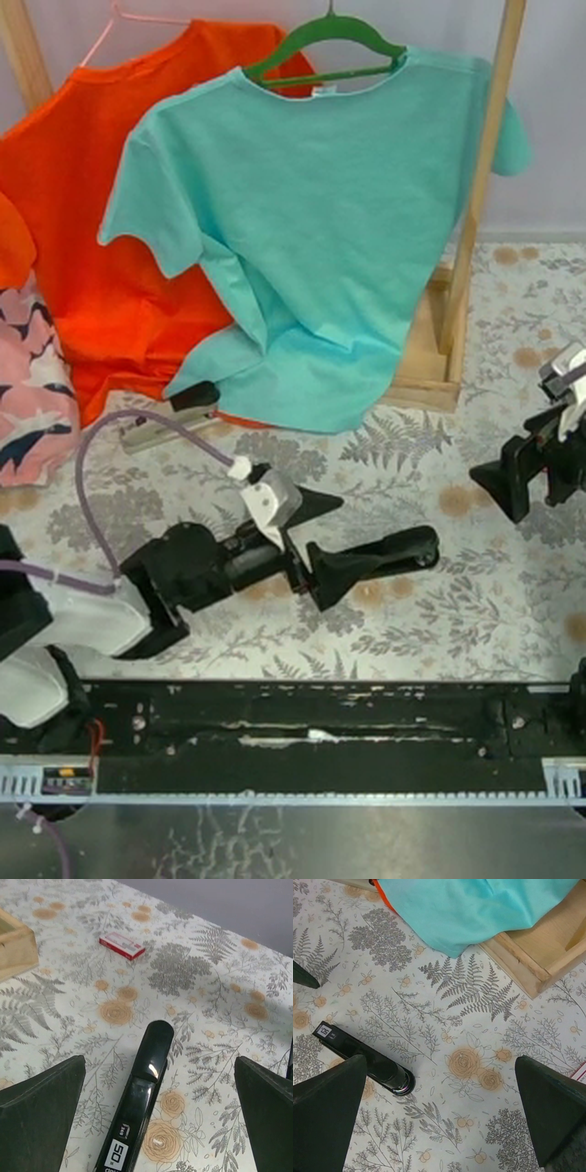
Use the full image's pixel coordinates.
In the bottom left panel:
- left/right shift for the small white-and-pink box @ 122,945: Left by 6.8 centimeters.
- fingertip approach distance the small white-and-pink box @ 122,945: 30.4 centimeters.
